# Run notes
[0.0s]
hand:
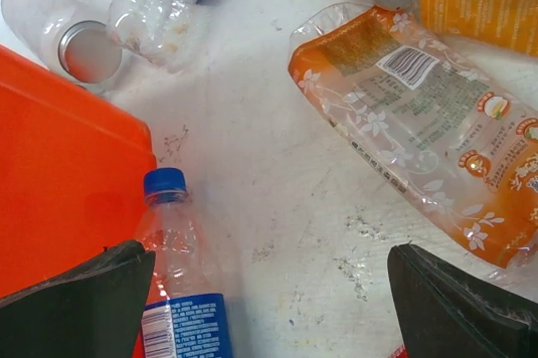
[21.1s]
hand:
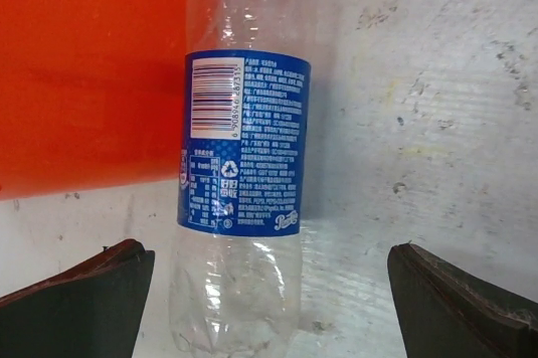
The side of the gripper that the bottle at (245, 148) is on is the left.
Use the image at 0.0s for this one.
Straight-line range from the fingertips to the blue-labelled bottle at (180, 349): one hundred forty-two millimetres.
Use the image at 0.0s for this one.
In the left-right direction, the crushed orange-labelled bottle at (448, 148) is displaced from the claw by eighty-nine millimetres to the right.
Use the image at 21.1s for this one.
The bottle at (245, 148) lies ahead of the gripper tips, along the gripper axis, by forty-seven millimetres.
